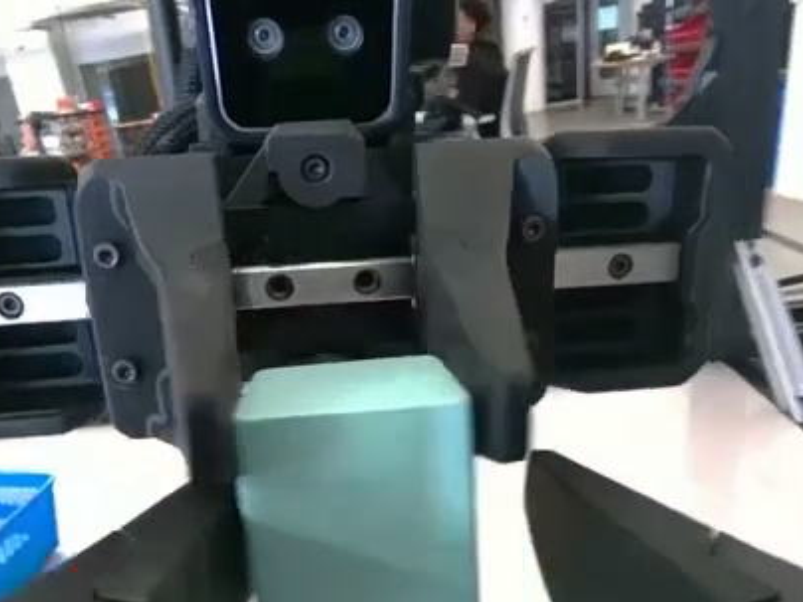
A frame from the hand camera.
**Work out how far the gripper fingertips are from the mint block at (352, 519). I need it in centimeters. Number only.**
2.2

